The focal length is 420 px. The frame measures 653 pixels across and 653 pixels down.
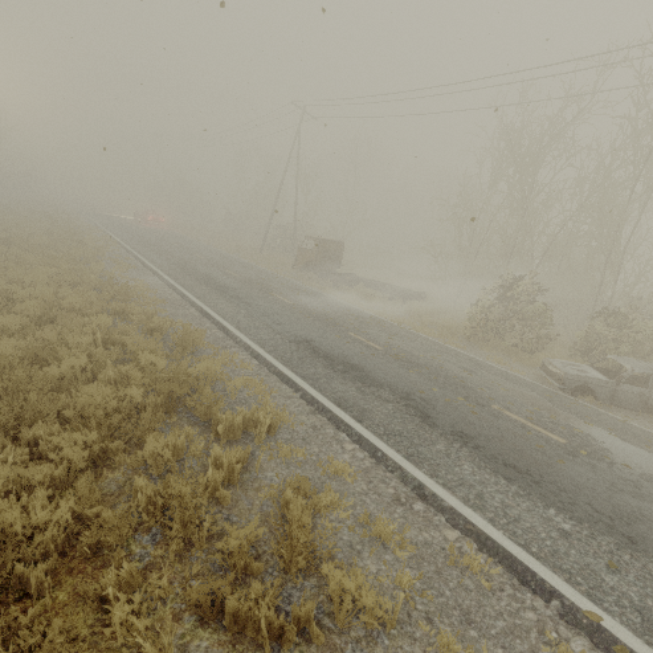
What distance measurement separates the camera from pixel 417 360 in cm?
1169

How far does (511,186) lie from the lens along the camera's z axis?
67.4 feet

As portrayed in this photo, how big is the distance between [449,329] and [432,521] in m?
13.2

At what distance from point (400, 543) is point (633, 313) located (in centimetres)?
1402

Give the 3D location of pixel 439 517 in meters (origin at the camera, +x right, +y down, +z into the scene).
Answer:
(1.42, 2.43, 5.69)

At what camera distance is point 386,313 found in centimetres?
1870

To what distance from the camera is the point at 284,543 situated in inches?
169

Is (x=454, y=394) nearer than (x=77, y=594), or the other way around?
(x=77, y=594)

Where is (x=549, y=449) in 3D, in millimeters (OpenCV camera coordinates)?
(3858, 2132, 7862)

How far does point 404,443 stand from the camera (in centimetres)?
714

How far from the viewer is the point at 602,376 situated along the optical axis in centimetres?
1228

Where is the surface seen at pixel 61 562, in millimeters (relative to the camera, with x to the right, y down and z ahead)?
(-2572, 2275, 4022)

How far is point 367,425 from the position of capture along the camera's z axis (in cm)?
749

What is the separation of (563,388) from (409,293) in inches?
418

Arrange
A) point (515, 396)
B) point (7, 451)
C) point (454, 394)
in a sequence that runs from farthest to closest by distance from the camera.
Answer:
point (515, 396)
point (454, 394)
point (7, 451)

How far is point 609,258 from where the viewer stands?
658 inches

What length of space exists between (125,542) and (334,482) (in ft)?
8.92

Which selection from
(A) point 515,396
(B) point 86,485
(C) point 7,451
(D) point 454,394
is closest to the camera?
(B) point 86,485

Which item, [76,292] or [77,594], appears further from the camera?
[76,292]

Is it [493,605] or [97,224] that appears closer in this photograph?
[493,605]

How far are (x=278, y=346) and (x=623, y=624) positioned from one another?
25.7 feet

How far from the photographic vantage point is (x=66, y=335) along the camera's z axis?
8235 mm
